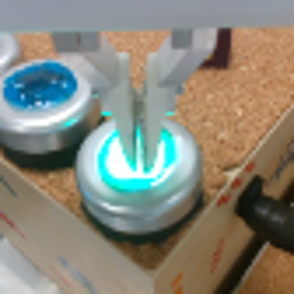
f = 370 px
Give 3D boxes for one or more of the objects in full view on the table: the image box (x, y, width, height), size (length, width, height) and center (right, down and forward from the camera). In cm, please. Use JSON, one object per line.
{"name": "silver button light", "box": [77, 119, 126, 115], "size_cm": [6.3, 5.7, 3.9], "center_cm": [-0.3, 1.9, 19.8]}

